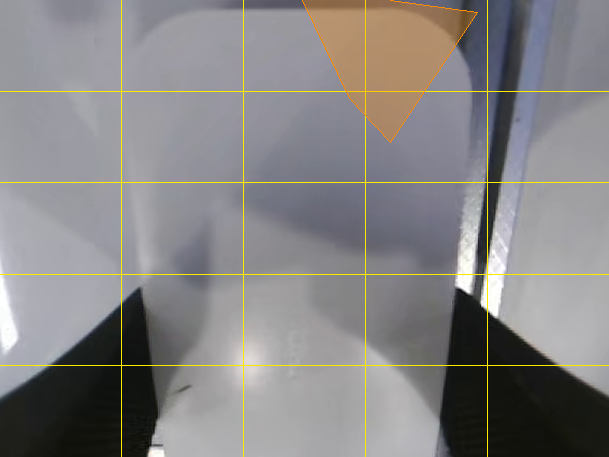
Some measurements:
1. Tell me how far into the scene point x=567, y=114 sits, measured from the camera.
Roughly 5.6 inches from the viewpoint.
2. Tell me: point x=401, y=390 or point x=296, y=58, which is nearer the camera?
That would be point x=296, y=58.
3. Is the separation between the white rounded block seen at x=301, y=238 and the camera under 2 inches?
Nope.
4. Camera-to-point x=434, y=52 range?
Its depth is about 3.4 inches.
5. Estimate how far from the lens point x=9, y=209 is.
Depth: 6.0 inches.
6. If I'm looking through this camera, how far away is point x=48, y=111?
Roughly 5.5 inches from the viewpoint.
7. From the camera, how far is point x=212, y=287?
3.9 inches.
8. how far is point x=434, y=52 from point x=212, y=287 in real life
It comes to 2.2 inches.
